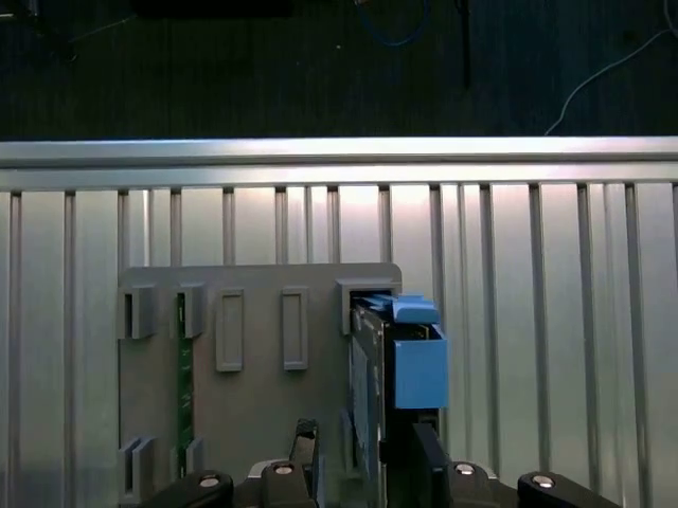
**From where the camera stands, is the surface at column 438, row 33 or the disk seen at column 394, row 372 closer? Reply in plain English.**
The nearer one is the disk seen at column 394, row 372.

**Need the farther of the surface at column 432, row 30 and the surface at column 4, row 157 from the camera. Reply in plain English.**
The surface at column 432, row 30 lies farther out.

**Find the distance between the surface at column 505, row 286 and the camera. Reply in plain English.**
It's roughly 32.7 cm from the lens.

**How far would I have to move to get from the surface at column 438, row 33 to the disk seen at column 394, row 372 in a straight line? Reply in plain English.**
They're about 125.0 cm apart.

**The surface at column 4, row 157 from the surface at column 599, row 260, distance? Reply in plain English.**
Best guess: 46.3 cm.

